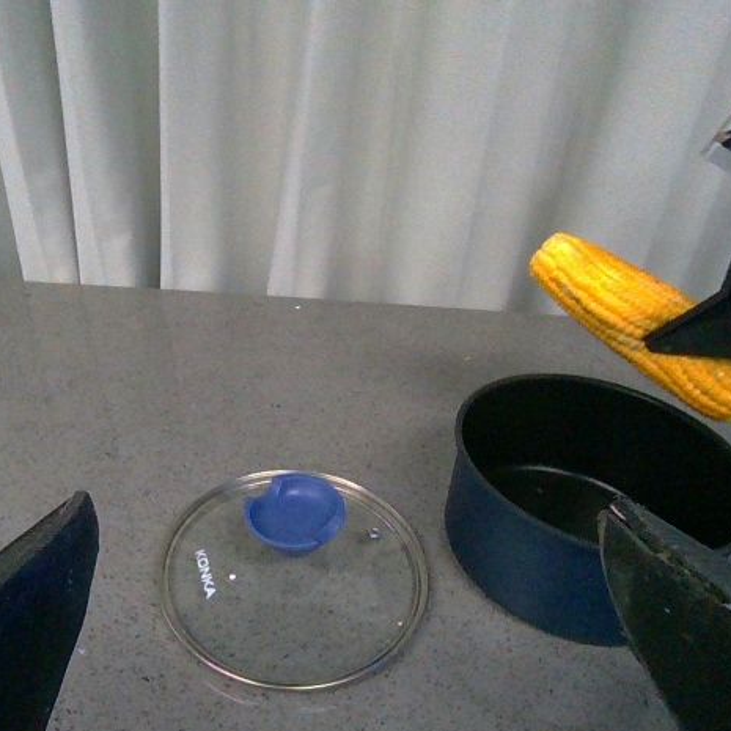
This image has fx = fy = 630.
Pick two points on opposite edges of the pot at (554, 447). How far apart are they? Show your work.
True size: about 17.5 cm
Opposite edges: (456, 554), (728, 443)
Size in pixels = sqrt((728 - 456)^2 + (554 - 443)^2) = 294 px
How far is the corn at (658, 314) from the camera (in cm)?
35.2
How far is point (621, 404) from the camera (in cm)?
43.0
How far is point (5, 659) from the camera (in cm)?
7.4
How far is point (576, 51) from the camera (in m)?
0.588
